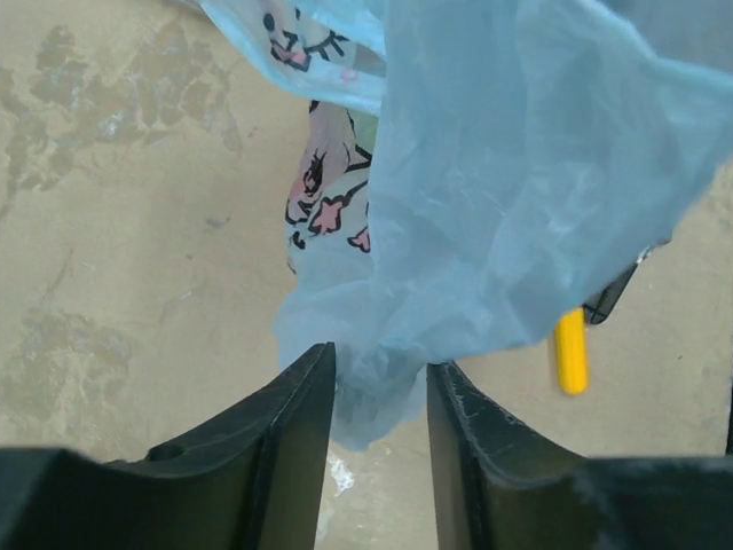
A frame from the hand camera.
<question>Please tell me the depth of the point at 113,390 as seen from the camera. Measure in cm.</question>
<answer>That's 34.4 cm.</answer>
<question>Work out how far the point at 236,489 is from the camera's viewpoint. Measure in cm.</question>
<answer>I'd say 6.6 cm.</answer>
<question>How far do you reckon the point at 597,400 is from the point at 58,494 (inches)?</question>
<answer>Just about 13.2 in.</answer>
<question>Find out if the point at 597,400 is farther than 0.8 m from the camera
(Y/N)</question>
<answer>N.</answer>
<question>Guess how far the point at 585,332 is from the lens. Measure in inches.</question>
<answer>12.6 in.</answer>
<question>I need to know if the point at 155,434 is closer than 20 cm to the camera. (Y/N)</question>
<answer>N.</answer>
